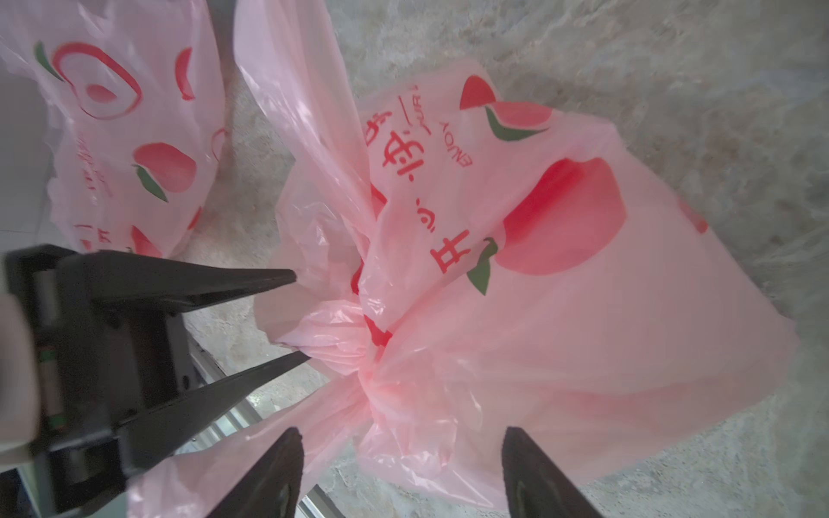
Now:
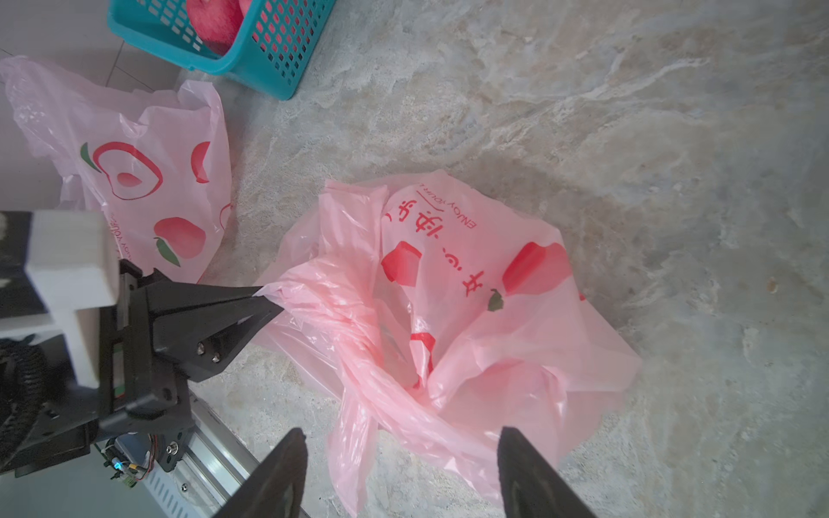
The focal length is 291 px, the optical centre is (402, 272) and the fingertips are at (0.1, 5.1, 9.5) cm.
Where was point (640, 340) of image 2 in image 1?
[780, 314]
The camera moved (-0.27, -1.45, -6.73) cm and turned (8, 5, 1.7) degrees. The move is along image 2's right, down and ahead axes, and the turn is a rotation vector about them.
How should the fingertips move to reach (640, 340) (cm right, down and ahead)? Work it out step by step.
In image 1: (780, 314)
Lens distortion: small
Corrected for the turn = (780, 314) rotated by (-8, -5, -1.7) degrees = (728, 340)
Parallax in x = 728 - 640 = 88 px
Pixels from centre = 728 - 402 = 326 px
Depth = (focal length · move right - pixels from centre · move ahead) / parallax = (291 · (-0.27) - 326 · (-6.73)) / 88 = (-78.57 - (-2193.98)) / 88 = 2115.41 / 88 = 24.0 cm
Right of the camera ≈ 19.8 cm
Down from the camera ≈ 5.3 cm
Offset = (right, down, depth) - fingertips = (19.8, 5.3, 24.0) - (0.1, 5.1, 9.5) = (19.7, 0.2, 14.5) cm
Would the fingertips close on that exact spot? no
